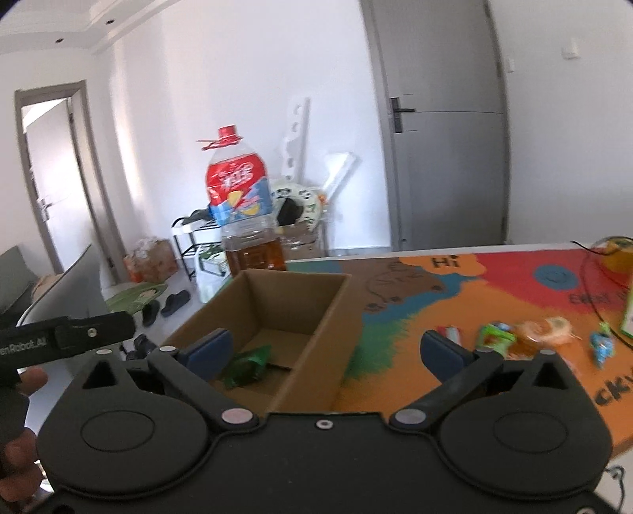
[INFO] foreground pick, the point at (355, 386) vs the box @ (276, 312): the point at (355, 386)
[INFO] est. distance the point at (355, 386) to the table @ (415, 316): 15 cm
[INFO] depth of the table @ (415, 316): 40 cm
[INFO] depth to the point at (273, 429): 5 cm
